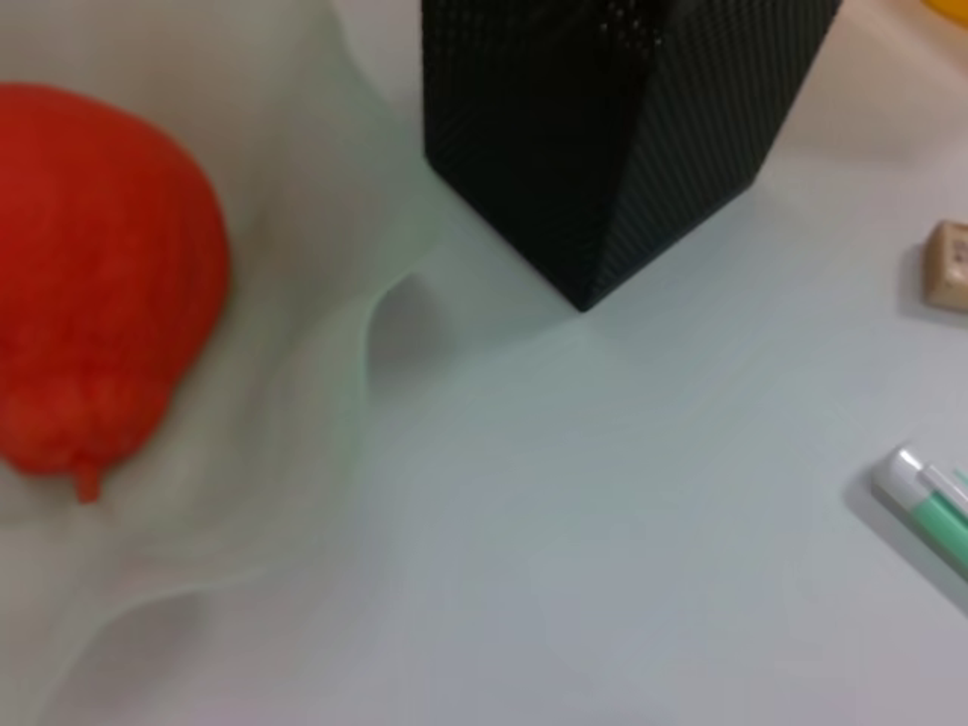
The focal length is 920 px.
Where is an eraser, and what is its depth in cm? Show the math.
Position in the image: (952, 265)
Opposite edges: (944, 221), (944, 309)
Apparent size = 309 - 221 = 88 px
True size: about 2.5 cm
Distance from the camera = focal length * true size / apparent size = 920 * 2.5 / 88 = 26.1 cm
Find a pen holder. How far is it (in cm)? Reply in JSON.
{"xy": [620, 123], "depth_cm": 19.3}
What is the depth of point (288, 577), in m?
0.223
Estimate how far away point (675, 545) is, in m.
0.230
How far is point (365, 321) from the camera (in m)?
0.189
